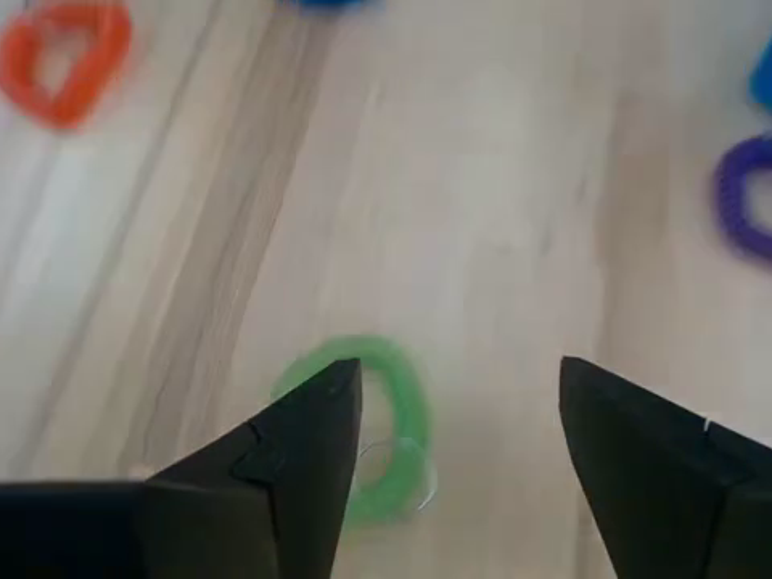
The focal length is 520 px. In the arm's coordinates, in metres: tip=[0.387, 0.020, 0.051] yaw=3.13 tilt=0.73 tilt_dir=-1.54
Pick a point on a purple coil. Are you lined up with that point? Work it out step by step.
Purple coil: pixel (763, 153)
Spot straight below the gripper: (455, 422)
Error right in the image ~ 0.113 m
Error up in the image ~ 0.093 m
Image right, in the arm's axes = (cos(yaw), sin(yaw)) = (cos(3.13), sin(3.13)) = (-1.000, 0.012)
Image up, in the arm's axes = (-sin(yaw), cos(yaw)) = (-0.012, -1.000)
Move = error right * image right + error up * image up = 0.113 * (-1.000, 0.012) + 0.093 * (-0.012, -1.000) = (-0.114, -0.092) m
New position = tip + move = (0.387, 0.020) + (-0.114, -0.092) = (0.273, -0.072) m
Distance to move = sqrt((-0.114)**2 + (-0.092)**2) = 0.146 m
Lined up (within 0.02 m)? 0.146 >= 0.02, so no
